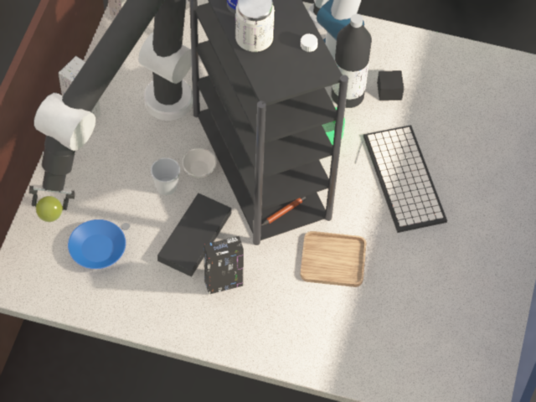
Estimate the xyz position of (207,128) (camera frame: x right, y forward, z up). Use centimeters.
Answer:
(-15.7, 373.0, 18.7)

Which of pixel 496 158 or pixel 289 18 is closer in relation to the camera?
pixel 289 18

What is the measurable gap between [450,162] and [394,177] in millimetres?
160

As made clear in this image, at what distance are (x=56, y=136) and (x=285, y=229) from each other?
2.052 feet

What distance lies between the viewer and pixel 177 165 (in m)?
3.59

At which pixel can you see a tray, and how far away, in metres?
(333, 259), 3.537 metres

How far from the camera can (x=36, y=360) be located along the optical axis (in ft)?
13.63

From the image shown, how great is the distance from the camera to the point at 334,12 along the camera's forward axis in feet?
12.13

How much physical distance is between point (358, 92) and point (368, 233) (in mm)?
394

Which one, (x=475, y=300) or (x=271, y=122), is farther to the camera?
(x=475, y=300)

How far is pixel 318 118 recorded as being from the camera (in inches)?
127.50

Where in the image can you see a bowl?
(198, 162)

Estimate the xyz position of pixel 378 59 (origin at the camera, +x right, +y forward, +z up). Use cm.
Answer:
(29.8, 387.9, 37.9)

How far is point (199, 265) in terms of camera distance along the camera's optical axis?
3.52 meters

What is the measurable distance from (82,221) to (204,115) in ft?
1.44

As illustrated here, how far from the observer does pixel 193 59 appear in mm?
3559

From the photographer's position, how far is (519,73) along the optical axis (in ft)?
12.69

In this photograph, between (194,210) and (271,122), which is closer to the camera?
(271,122)

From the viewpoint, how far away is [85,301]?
3.46 metres
